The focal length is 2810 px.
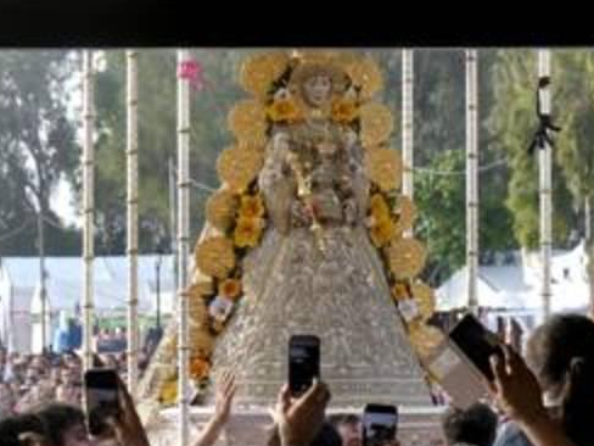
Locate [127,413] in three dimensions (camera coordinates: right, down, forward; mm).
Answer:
(-430, 482, 7114)

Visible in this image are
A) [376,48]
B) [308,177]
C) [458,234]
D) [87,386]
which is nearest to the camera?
[87,386]

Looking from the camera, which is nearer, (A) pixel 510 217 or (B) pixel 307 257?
(B) pixel 307 257

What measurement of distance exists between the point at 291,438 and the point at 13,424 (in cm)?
99

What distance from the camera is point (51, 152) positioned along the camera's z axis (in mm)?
41321

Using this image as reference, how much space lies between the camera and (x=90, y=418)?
7.10 m

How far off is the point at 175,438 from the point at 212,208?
1.38 m

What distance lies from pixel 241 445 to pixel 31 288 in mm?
23100

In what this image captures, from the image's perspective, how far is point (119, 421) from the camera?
708cm

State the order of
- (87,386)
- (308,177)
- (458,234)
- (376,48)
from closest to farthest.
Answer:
(87,386)
(376,48)
(308,177)
(458,234)

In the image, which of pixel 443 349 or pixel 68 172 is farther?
pixel 68 172

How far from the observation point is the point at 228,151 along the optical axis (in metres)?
16.6

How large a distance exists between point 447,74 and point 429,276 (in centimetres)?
473

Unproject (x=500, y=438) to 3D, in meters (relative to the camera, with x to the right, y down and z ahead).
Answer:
(0.52, 0.55, 7.12)

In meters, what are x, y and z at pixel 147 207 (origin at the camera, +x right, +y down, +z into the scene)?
(-2.26, -0.23, 42.58)

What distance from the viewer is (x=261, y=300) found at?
16.7 metres

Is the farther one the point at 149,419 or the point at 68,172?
the point at 68,172

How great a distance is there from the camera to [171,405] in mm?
17266

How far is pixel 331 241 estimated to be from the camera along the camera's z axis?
658 inches

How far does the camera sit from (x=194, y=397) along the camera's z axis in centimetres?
1689

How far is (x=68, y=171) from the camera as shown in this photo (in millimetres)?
41786

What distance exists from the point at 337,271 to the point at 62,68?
25.9 meters

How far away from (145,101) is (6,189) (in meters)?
2.46
